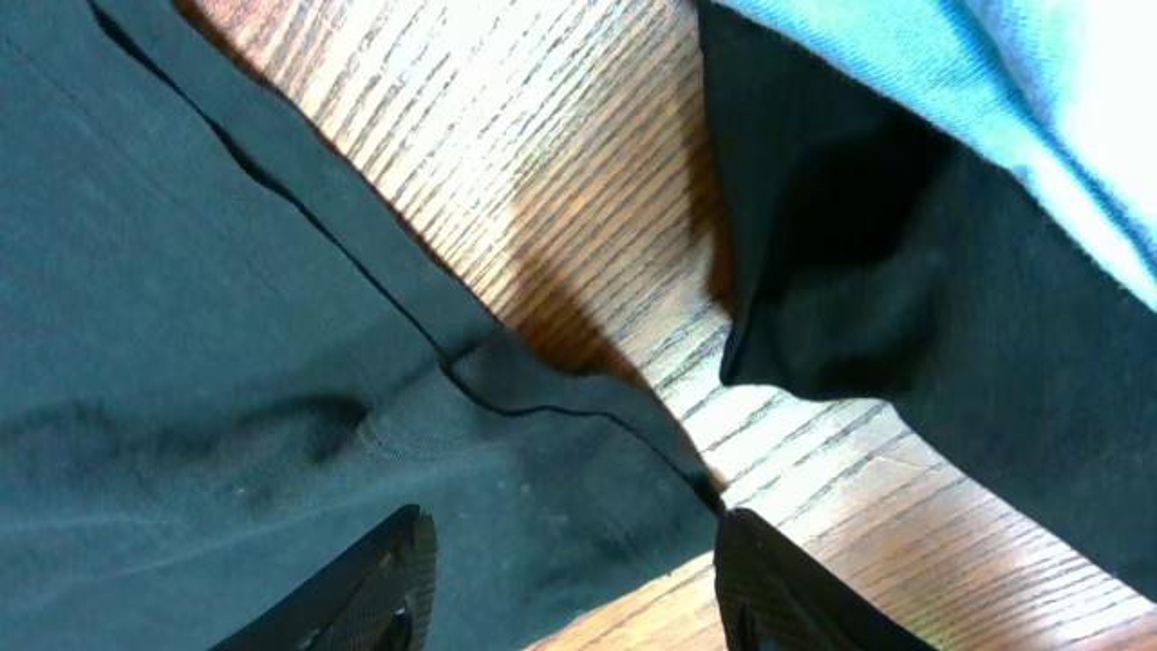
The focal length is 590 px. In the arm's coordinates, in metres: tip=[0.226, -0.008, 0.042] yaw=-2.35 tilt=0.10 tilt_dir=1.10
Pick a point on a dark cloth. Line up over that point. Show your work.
Dark cloth: pixel (926, 301)
Where the gripper would land: (593, 376)
Offset right in the picture ≈ 0.057 m
Offset up in the picture ≈ 0.034 m
Picture right, in the arm's axes = (cos(yaw), sin(yaw)) = (cos(-2.35), sin(-2.35)) = (-0.703, -0.711)
Picture up, in the arm's axes = (-sin(yaw), cos(yaw)) = (0.711, -0.703)
Move = offset right × picture right + offset up × picture up = 0.057 × (-0.703, -0.711) + 0.034 × (0.711, -0.703) = (-0.016, -0.064) m
Target = tip + move = (0.226, -0.008) + (-0.016, -0.064) = (0.210, -0.072) m
Distance to move = √((-0.016)² + (-0.064)²) = 0.066 m
Lined up before moving (within 0.02 m)? 0.066 ≥ 0.02, so no
